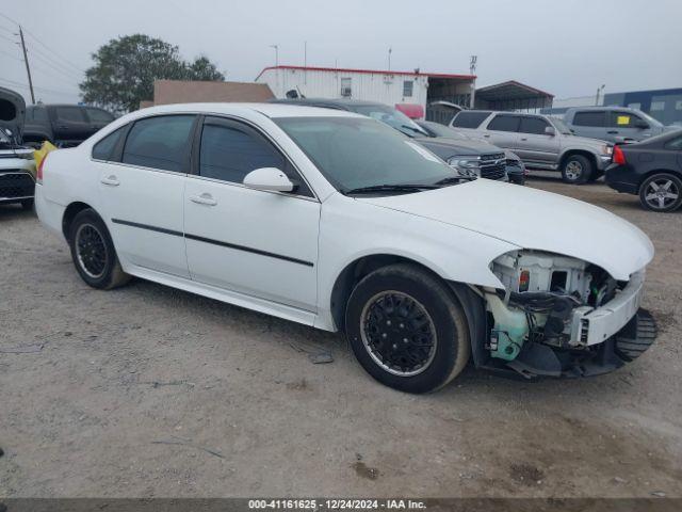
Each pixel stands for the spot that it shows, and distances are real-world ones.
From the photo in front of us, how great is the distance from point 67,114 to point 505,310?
16.4 metres

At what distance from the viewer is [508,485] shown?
8.68ft

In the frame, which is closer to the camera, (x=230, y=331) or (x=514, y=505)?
(x=514, y=505)

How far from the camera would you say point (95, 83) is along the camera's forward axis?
57.8m

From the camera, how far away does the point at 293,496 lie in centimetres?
256

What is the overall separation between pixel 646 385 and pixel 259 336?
261 centimetres

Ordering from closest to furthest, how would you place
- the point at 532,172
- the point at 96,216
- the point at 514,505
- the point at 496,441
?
the point at 514,505 < the point at 496,441 < the point at 96,216 < the point at 532,172

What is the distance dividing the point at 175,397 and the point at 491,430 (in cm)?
182

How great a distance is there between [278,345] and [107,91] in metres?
61.1

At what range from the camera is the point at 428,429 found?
3082 mm

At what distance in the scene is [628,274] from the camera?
3.08m

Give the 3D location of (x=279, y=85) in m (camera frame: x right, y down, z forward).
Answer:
(-3.26, -9.04, 30.56)

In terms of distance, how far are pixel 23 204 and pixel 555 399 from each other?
8.89 metres

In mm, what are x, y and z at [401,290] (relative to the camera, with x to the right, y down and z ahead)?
(342, 197, 3264)

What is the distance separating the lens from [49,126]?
15.9 meters

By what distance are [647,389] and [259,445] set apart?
2382mm

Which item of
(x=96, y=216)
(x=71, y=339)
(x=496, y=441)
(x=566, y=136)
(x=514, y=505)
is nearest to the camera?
(x=514, y=505)

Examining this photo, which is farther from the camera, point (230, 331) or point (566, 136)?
point (566, 136)

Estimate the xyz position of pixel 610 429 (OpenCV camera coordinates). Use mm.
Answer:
(1461, 940, 3119)

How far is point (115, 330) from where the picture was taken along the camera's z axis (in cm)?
437

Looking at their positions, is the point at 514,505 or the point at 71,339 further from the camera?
the point at 71,339

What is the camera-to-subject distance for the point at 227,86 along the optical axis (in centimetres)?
3503

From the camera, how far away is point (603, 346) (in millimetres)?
3189
